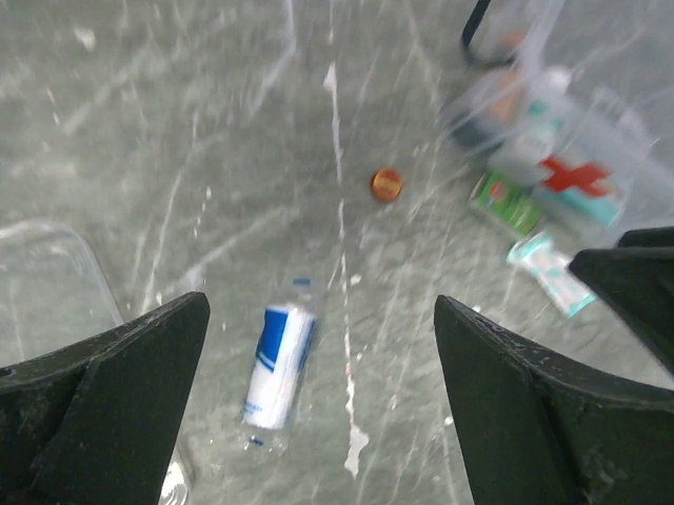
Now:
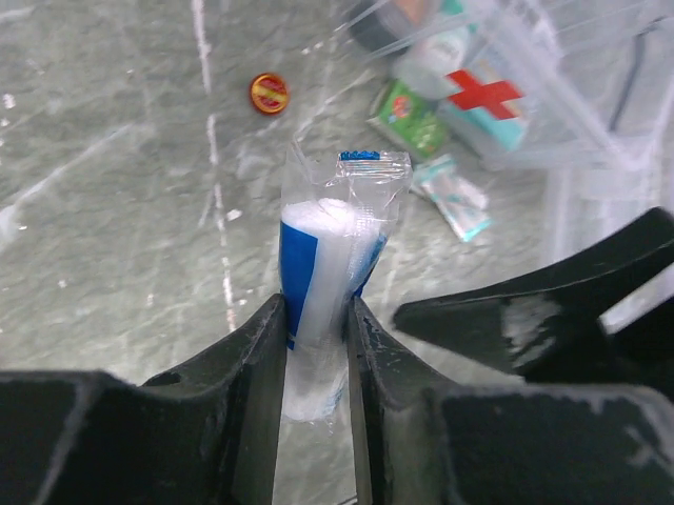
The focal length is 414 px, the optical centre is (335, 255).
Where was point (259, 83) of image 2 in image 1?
[379, 177]
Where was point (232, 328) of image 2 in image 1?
[349, 380]
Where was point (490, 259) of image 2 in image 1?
[599, 336]
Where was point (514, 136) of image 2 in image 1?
[610, 214]
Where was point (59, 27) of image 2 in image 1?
[245, 144]
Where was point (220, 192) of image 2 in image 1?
[345, 260]
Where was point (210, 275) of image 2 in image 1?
[333, 329]
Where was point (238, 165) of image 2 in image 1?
[360, 239]
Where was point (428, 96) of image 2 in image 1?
[522, 182]
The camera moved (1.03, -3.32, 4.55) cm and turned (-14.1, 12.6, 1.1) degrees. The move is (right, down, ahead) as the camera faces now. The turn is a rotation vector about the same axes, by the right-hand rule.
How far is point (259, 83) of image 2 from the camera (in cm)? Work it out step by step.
Same point in image 1: (379, 177)
Lens distortion: small
Without the rotation = (379, 177) rotated by (14.1, -12.6, -1.1) degrees = (284, 63)
Parallax in x = 284 - 259 = 25 px
Pixels from centre = 284 - 335 = -51 px
Depth = (focal length * move right - pixels from centre * move ahead) / parallax = (414 * 1.03 - (-51) * 4.55) / 25 = (426.42 - (-232.05)) / 25 = 658.47 / 25 = 26.3 cm
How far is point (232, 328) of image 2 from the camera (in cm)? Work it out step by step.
Same point in image 1: (349, 380)
Lens distortion: small
Without the rotation = (349, 380) rotated by (14.1, -12.6, -1.1) degrees = (259, 276)
Parallax in y = 276 - 328 = -52 px
Pixels from centre = 276 - 255 = 21 px
Depth = (focal length * move down - pixels from centre * move ahead) / parallax = (414 * (-3.32) - 21 * 4.55) / (-52) = (-1374.48 - 95.55) / (-52) = -1470.03 / (-52) = 28.3 cm
